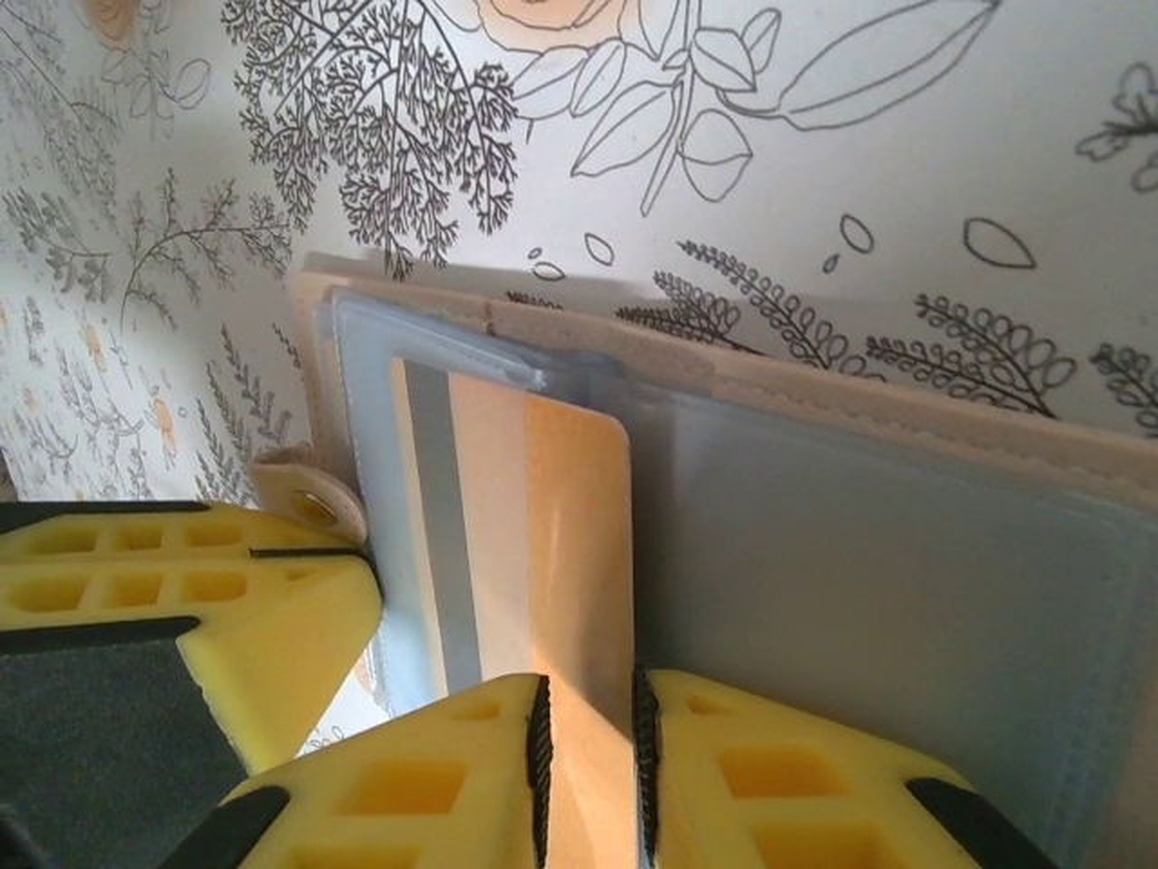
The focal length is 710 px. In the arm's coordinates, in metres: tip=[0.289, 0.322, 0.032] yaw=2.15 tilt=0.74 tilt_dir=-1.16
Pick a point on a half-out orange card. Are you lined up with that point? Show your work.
Half-out orange card: pixel (545, 545)
Where the gripper would land if lowered straight down: (621, 681)
Error right in the picture: about -0.013 m
Error up in the picture: about 0.016 m
Picture right, in the arm's axes = (cos(yaw), sin(yaw)) = (cos(2.15), sin(2.15)) = (-0.547, 0.837)
Picture up, in the arm's axes = (-sin(yaw), cos(yaw)) = (-0.837, -0.547)
Move = error right * picture right + error up * picture up = -0.013 * (-0.547, 0.837) + 0.016 * (-0.837, -0.547) = (-0.006, -0.020) m
Target = tip + move = (0.289, 0.322) + (-0.006, -0.020) = (0.283, 0.302) m
Distance to move = sqrt((-0.006)^2 + (-0.020)^2) = 0.021 m
Lined up (within 0.02 m)? 0.021 >= 0.02, so no
